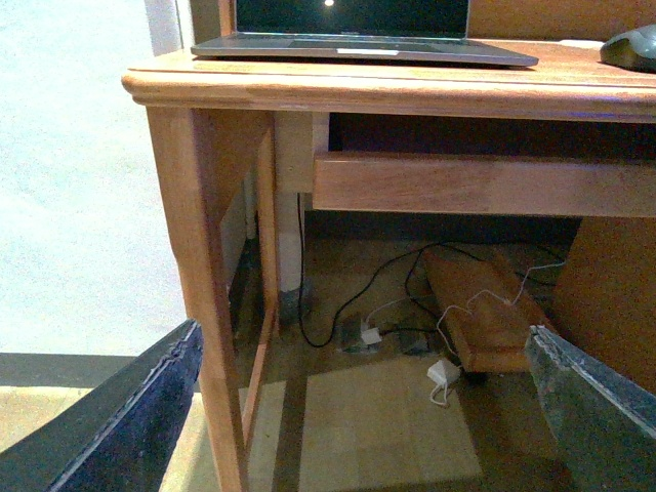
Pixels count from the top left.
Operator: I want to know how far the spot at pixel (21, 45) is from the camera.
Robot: It's about 54.8 centimetres away.
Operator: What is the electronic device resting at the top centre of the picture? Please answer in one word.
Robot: Laptop
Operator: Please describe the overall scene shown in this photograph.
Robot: The photograph shows a wooden desk viewed from the front, with electronic equipment on its top and an open space beneath it. Black and white cables run across the floor under the desk, near a flat brown wooden object. A pale wall is visible to the left, and two dark gripper fingers appear at the lower edges of the view.
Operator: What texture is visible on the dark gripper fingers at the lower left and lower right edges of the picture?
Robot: The gripper fingers have a ridged texture made up of fine parallel lines.
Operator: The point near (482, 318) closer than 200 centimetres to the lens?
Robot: Yes
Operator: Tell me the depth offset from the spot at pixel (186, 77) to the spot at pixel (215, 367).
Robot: Just about 17.9 centimetres.
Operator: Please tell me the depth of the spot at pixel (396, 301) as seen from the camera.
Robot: The camera is 117.9 centimetres from the spot at pixel (396, 301).
